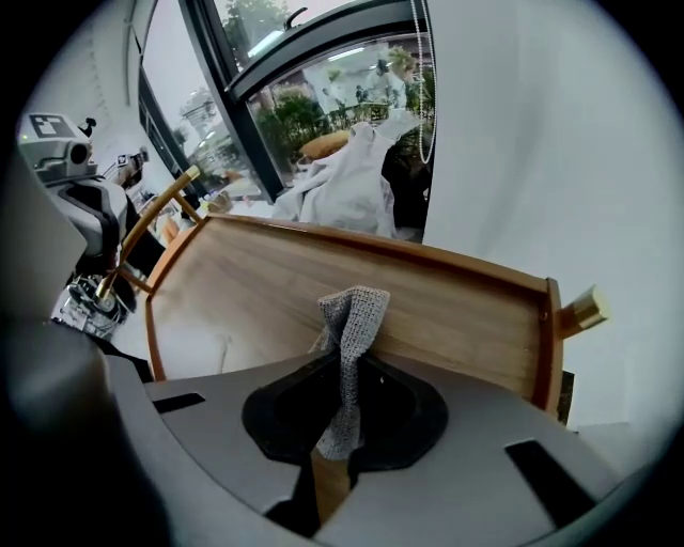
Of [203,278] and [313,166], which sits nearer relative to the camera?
[203,278]

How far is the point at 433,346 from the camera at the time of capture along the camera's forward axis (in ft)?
0.310

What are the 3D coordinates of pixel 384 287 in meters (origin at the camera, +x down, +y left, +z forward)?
(0.013, -0.028, 0.127)

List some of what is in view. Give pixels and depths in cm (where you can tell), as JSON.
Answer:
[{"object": "brass knob", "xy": [587, 311]}, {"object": "white wall", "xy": [555, 140]}, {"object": "small grey knitted cloth", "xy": [350, 319], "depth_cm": 9.7}]

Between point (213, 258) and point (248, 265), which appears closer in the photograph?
point (248, 265)

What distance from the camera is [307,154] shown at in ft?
3.733

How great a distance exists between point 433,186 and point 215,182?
2.380 m

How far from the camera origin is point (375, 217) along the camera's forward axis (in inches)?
11.96

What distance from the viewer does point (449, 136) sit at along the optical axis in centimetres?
14.9

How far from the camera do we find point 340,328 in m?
0.103

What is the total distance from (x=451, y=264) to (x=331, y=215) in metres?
0.287

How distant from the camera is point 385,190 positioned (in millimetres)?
331

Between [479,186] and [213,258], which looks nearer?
[479,186]

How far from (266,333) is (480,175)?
319mm

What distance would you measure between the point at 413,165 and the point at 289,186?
80.2 centimetres

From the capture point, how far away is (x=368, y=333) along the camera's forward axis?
0.311ft

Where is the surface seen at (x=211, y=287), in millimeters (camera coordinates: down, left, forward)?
(23, 200, 191)

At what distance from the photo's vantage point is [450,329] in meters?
0.097
